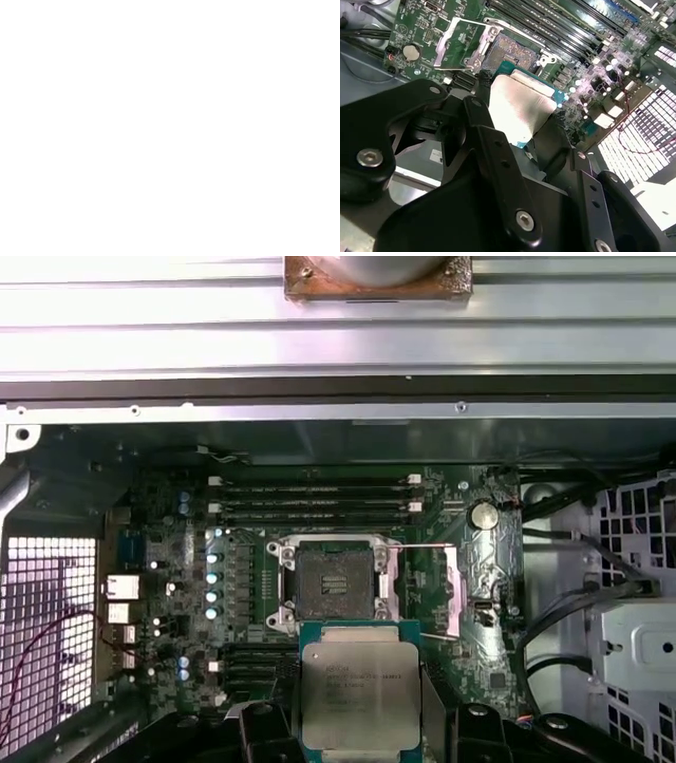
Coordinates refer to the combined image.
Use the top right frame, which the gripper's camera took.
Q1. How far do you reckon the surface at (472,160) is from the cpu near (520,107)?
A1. approx 68 millimetres

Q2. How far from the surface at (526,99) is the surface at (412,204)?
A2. Approximately 98 millimetres.

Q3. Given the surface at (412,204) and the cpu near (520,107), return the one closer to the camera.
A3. The surface at (412,204), it seems.

